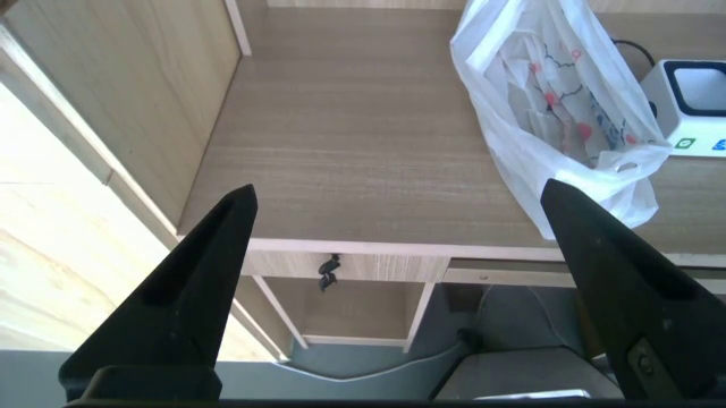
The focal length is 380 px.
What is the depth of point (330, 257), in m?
0.47
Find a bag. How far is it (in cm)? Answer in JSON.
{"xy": [568, 124], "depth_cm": 50.1}
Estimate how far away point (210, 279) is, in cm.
9.5
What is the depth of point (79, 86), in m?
0.28
